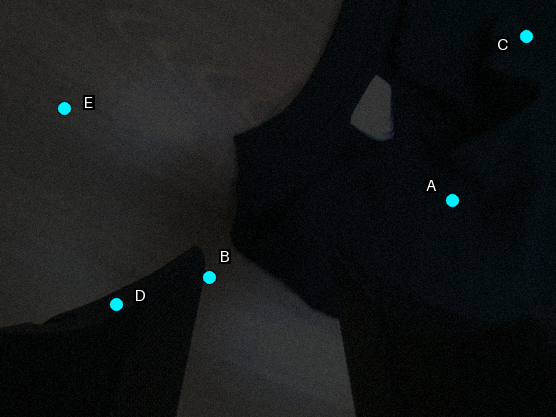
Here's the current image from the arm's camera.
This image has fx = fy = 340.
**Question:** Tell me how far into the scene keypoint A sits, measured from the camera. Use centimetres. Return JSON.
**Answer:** {"result_cm": 21}

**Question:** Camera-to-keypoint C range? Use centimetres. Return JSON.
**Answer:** {"result_cm": 21}

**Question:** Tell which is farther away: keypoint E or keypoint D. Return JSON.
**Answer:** {"result": "keypoint E"}

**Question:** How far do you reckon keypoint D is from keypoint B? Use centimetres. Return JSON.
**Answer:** {"result_cm": 10}

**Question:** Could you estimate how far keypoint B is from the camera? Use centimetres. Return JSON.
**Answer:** {"result_cm": 19}

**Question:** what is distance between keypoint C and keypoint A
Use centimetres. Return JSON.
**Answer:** {"result_cm": 11}

